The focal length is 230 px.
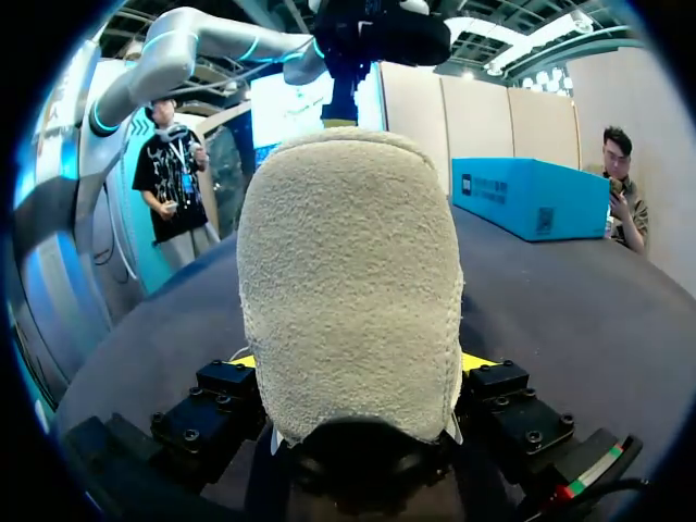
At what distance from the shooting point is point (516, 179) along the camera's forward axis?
0.32 metres

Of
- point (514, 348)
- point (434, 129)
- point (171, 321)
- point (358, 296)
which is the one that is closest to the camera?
point (358, 296)

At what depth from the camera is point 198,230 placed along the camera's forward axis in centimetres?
109.8

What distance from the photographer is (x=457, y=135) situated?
71.02 inches

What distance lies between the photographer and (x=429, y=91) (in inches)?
63.09

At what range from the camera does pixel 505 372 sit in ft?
0.23

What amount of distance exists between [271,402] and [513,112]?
2.81 meters

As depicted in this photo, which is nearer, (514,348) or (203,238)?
(514,348)

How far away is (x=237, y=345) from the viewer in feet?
0.54

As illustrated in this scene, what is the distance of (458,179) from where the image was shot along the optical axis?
22.26 inches

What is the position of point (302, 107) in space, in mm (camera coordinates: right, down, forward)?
(-471, -1247, 1420)

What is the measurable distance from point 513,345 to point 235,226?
99.07 inches

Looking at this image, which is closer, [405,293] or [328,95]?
[405,293]

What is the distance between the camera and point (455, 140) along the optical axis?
183.0 centimetres

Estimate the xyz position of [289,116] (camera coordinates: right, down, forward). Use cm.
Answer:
(-57.6, -117.7, 144.5)

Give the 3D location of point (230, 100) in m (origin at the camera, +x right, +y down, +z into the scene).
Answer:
(-1.548, -1.937, 1.787)

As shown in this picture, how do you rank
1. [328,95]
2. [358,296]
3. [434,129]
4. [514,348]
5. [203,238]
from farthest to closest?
1. [434,129]
2. [328,95]
3. [203,238]
4. [514,348]
5. [358,296]

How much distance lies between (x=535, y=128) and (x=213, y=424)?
9.112 feet

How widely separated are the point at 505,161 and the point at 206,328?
1.696ft

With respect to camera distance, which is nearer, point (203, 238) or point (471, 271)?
point (471, 271)

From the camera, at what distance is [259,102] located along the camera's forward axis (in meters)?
1.36

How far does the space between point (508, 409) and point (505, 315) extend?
0.450 ft

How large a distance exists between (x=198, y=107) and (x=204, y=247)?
7.270ft
